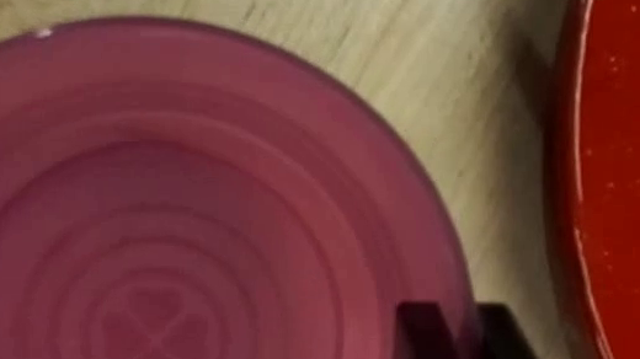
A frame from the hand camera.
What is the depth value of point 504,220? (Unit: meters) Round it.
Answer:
Around 0.22 m.
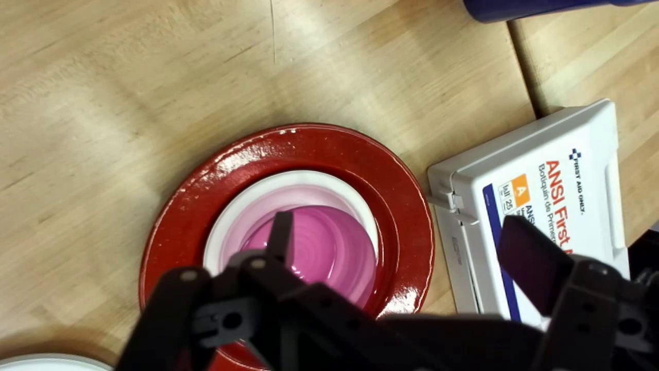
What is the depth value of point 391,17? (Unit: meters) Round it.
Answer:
Around 0.33 m.
